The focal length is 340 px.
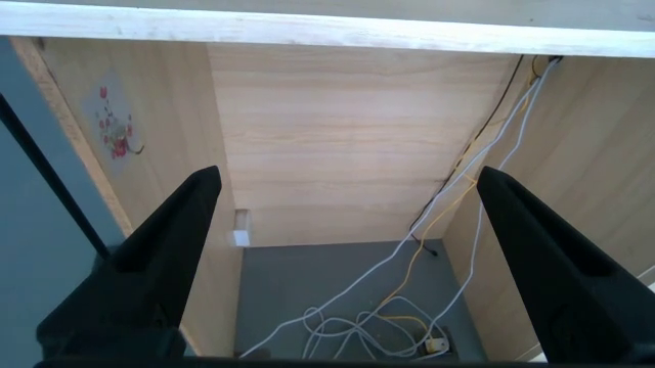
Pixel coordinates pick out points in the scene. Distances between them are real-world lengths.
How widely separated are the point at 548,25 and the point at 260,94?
0.635 meters

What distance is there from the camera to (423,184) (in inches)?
41.82

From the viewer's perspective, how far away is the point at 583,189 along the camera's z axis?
2.313ft

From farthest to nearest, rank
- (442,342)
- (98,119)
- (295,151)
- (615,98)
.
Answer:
(442,342), (295,151), (615,98), (98,119)

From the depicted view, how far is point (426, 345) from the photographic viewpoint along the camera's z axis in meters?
1.036

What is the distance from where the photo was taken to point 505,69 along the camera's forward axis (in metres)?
0.806

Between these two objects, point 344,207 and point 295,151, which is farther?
point 344,207

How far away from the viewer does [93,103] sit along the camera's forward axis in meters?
0.283

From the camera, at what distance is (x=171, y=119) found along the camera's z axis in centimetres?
46.9

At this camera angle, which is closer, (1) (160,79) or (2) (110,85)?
(2) (110,85)

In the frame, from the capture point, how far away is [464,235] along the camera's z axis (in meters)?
1.128

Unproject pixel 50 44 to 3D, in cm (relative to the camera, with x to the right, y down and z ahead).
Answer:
(-18.7, -10.0, 23.3)

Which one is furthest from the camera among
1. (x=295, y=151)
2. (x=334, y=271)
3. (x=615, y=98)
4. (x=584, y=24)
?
(x=334, y=271)

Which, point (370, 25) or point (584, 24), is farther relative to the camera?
point (584, 24)

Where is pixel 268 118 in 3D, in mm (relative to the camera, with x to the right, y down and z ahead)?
(-143, -176, 820)

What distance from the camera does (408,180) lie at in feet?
3.420

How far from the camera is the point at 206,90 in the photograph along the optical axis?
0.674 metres

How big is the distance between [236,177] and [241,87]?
0.895 feet

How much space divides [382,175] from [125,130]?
0.763 metres

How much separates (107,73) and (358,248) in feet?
3.314

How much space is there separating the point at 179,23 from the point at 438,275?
1.154m

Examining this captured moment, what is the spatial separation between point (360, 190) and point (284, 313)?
441 mm

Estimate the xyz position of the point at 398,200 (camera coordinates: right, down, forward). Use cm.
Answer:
(22.2, 2.8, 110.8)
